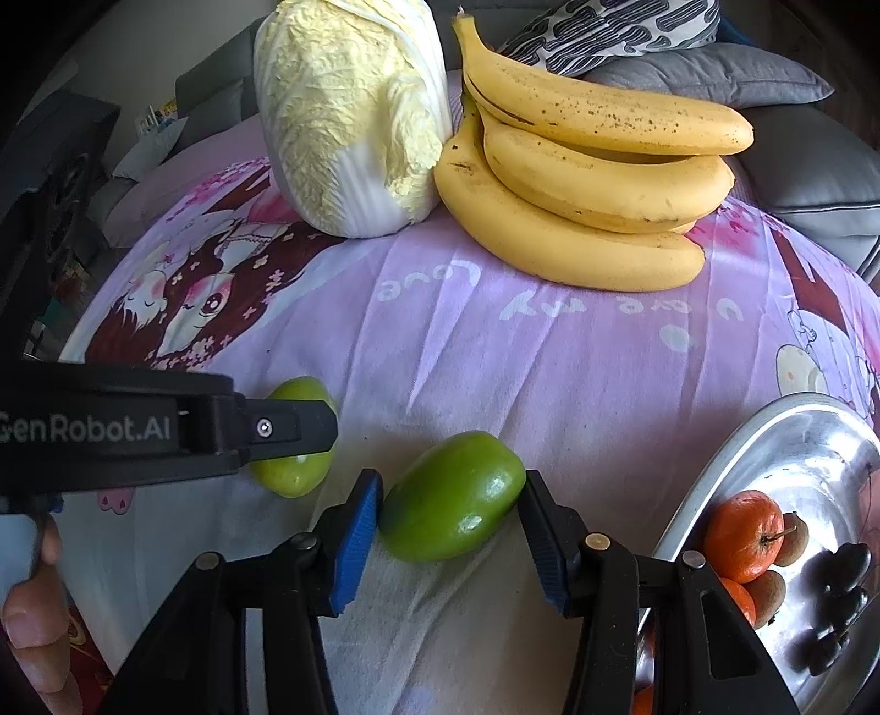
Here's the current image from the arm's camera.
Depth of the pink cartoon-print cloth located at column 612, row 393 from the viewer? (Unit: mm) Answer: 133 mm
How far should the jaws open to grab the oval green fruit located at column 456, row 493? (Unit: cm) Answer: 3.4 cm
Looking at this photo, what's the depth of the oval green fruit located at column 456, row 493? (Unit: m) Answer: 0.098 m
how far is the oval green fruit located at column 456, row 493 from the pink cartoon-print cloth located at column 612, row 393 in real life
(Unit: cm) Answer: 8.3 cm
